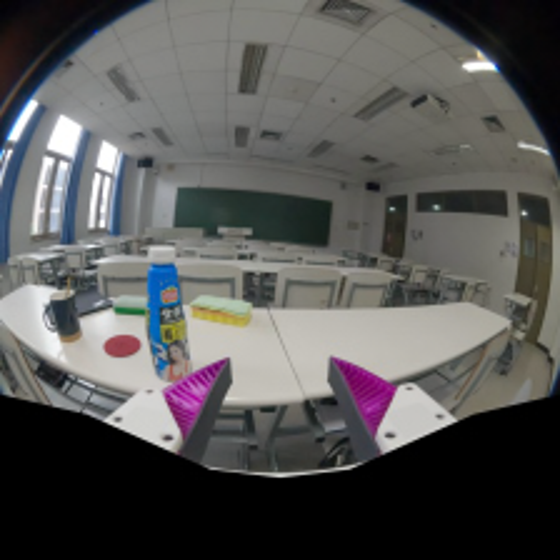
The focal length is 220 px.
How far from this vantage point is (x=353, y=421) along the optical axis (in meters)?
0.091

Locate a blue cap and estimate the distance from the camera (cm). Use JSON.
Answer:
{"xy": [166, 316], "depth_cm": 24.8}

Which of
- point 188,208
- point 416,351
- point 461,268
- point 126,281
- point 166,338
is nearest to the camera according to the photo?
point 166,338

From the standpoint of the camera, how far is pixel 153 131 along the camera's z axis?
2903 mm

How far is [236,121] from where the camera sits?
9.657 feet

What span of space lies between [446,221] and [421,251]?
43.28 inches

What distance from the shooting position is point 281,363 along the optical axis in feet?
1.206

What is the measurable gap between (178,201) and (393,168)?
18.632 feet

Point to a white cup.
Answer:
[63, 313]

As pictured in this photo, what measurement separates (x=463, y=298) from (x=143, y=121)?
231.11 inches

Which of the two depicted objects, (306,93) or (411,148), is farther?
(411,148)

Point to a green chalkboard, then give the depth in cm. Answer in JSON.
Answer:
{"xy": [251, 216], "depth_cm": 574.4}

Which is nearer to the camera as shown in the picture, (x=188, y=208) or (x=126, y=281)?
(x=126, y=281)

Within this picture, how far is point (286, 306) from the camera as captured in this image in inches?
53.55

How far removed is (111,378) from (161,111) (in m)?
3.790

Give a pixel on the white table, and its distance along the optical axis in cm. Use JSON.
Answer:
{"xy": [301, 338], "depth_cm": 47.2}

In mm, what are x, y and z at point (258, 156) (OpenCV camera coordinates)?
(-544, -3108, 4904)

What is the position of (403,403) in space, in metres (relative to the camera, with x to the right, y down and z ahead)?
(0.058, 0.059, 0.078)

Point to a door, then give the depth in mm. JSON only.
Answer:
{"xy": [396, 226], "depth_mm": 5506}

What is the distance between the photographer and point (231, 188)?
5511mm

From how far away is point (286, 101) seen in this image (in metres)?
2.258

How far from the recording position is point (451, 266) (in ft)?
11.930
